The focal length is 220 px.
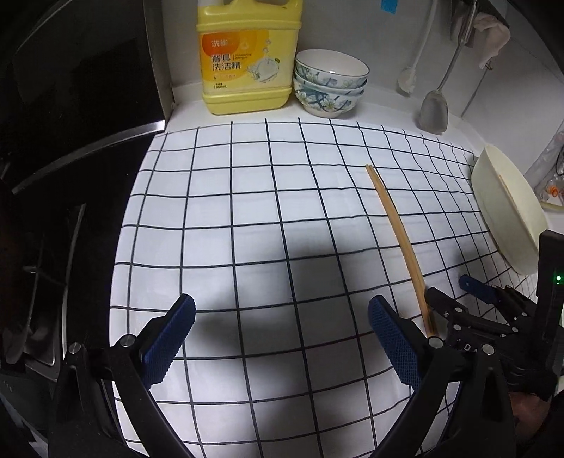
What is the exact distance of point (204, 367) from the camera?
138 millimetres

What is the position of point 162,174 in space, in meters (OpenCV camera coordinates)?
(-0.137, -0.071, 0.215)

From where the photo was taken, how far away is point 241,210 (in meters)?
0.21

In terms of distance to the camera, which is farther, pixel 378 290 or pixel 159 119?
pixel 159 119

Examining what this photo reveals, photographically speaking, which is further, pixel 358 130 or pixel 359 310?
pixel 358 130

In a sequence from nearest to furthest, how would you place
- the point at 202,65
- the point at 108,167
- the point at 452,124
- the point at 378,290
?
the point at 378,290 < the point at 202,65 < the point at 108,167 < the point at 452,124

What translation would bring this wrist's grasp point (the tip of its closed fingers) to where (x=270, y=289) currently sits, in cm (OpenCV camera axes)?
(-0.9, 1.0, 4.6)

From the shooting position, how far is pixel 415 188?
0.844 feet

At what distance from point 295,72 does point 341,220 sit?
0.782 feet

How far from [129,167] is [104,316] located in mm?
197

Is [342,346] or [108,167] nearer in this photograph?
[342,346]

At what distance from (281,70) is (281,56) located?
0.02 m

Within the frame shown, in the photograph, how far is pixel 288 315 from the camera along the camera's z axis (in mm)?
168

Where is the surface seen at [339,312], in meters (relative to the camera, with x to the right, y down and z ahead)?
(0.049, 0.066, 0.171)

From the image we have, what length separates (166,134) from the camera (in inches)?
9.86

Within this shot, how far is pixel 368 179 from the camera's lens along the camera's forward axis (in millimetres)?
251

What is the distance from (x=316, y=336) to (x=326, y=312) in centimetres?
2.3

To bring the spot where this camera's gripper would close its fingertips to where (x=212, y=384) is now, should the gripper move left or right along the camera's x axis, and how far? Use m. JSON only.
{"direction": "left", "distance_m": 0.053}

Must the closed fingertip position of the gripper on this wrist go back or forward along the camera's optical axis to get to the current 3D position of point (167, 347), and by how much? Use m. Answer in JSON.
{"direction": "back", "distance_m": 0.057}

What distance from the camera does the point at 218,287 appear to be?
17.2cm

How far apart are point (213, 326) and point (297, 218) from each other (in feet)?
0.42

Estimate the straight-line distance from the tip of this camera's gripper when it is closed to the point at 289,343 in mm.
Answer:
57

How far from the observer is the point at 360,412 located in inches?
5.01

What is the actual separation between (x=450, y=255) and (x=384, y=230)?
107 mm

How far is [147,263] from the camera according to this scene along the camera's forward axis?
0.16m

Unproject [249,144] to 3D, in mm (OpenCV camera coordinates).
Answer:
(-40, -114, 251)

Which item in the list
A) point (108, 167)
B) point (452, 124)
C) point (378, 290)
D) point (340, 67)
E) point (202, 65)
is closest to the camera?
point (378, 290)
